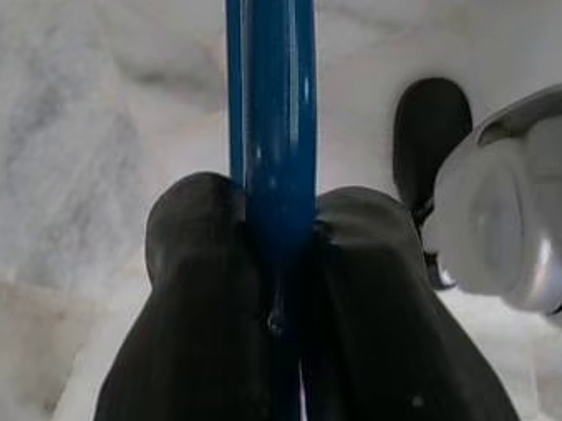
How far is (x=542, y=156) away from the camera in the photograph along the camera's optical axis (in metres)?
0.279

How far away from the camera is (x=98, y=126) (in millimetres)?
637

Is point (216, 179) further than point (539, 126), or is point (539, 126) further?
point (539, 126)

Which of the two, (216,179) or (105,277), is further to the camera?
(105,277)

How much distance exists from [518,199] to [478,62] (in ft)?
1.120

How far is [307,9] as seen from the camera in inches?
3.13

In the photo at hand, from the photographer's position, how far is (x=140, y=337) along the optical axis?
7.0 cm

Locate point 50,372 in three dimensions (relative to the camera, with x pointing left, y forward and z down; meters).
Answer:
(0.243, 0.701, 0.171)

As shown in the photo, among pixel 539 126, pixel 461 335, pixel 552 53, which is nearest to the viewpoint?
pixel 461 335

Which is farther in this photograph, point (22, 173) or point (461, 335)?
point (22, 173)

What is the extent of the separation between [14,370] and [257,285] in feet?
2.317

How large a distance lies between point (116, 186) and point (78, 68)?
0.118m

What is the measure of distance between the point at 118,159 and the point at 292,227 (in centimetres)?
58.4

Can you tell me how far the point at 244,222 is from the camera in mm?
87

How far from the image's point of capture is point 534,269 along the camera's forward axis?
287mm

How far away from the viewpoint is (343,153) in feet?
2.061

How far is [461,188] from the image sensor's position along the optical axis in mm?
376

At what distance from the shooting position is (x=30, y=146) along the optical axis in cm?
64.5

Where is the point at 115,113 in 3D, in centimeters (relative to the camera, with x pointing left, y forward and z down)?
(15.9, 63.3, -9.2)

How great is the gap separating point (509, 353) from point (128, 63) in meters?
0.452

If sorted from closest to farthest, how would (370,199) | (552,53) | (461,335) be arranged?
(461,335) < (370,199) < (552,53)

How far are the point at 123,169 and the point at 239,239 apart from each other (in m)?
0.584

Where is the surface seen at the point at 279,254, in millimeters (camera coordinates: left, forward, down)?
(0, 83, 5)
